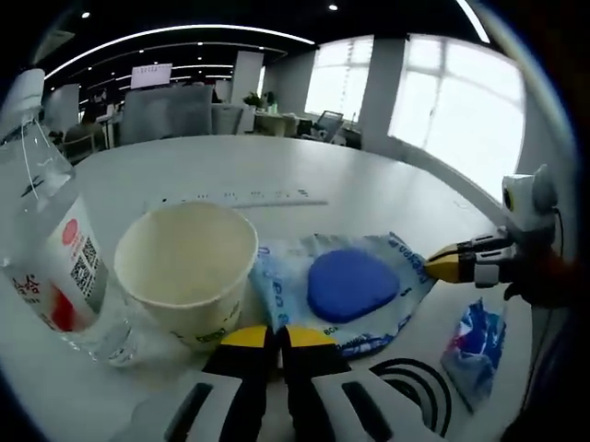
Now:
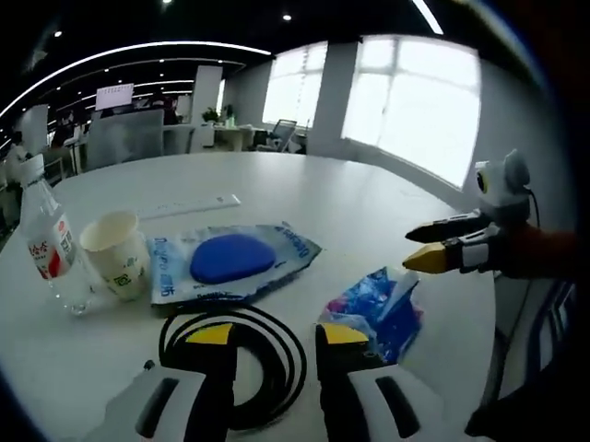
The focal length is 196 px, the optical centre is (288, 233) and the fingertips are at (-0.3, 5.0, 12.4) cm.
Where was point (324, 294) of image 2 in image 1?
[438, 326]
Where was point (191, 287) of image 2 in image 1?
[321, 332]
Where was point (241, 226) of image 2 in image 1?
[350, 236]
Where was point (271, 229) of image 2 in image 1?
[384, 244]
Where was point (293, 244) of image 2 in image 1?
[412, 266]
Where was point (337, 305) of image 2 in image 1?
[462, 342]
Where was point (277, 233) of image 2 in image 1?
[392, 249]
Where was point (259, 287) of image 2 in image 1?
[399, 326]
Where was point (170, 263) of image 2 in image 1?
[284, 293]
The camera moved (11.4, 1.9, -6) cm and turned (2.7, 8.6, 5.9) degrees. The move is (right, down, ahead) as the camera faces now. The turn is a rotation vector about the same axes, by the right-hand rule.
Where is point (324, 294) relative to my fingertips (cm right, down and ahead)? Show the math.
Same point in image 1: (438, 326)
Lens distortion: too large to triangulate
Estimated depth ≈ 22.6 cm
Right of the camera ≈ 4.3 cm
Down from the camera ≈ 7.4 cm
From the fingertips = (right, down, depth) - fingertips = (4.3, 7.4, 22.6) - (-0.3, 5.0, 12.4) = (4.6, 2.4, 10.2) cm
Would closing now pinch that exact spot? no
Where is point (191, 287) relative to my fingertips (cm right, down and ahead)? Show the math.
Same point in image 1: (321, 332)
Lens distortion: too large to triangulate
Estimated depth ≈ 19.2 cm
Right of the camera ≈ -10.7 cm
Down from the camera ≈ 6.0 cm
From the fingertips = (right, down, depth) - fingertips = (-10.7, 6.0, 19.2) - (-0.3, 5.0, 12.4) = (-10.4, 1.0, 6.8) cm
Would closing now pinch that exact spot? no
